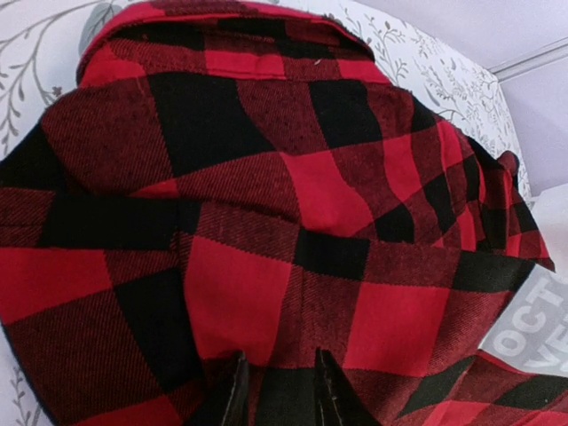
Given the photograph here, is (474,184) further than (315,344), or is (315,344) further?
(474,184)

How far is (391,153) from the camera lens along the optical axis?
0.547ft

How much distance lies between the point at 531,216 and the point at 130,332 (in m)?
0.432

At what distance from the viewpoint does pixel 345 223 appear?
0.406ft

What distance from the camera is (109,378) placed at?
71mm

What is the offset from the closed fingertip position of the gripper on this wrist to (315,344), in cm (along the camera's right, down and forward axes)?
(1.3, -0.1, 1.1)

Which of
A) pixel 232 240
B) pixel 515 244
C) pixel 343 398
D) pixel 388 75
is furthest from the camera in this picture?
pixel 515 244

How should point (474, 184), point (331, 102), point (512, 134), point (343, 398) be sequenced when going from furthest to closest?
point (512, 134), point (474, 184), point (331, 102), point (343, 398)

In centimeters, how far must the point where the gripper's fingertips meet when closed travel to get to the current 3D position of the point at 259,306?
2.1

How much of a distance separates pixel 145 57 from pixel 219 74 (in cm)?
3.1

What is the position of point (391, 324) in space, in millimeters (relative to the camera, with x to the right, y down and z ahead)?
(46, 48, 114)

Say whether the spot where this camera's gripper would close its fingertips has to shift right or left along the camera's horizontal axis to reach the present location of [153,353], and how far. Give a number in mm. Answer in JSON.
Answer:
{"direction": "left", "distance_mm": 40}

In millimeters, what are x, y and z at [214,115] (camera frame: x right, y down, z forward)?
(-23, -33, 101)

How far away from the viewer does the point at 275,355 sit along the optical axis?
99 mm

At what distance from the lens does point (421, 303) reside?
0.115m

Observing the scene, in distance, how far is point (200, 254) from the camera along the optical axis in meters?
0.091

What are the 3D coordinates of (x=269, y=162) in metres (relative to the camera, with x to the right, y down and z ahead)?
(-0.004, -0.016, 0.105)

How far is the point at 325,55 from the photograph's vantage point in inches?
5.78

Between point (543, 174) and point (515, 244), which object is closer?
point (515, 244)

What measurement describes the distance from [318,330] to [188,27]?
0.129 m

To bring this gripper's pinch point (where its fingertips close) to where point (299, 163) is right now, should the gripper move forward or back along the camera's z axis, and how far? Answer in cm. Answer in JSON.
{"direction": "forward", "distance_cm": 2.5}

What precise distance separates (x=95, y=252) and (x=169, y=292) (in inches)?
1.03

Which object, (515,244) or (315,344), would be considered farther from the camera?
(515,244)

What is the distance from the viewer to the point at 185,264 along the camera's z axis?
8.9cm

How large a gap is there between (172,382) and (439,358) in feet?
0.369

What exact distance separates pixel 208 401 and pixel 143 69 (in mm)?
102

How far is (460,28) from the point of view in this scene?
0.969 feet
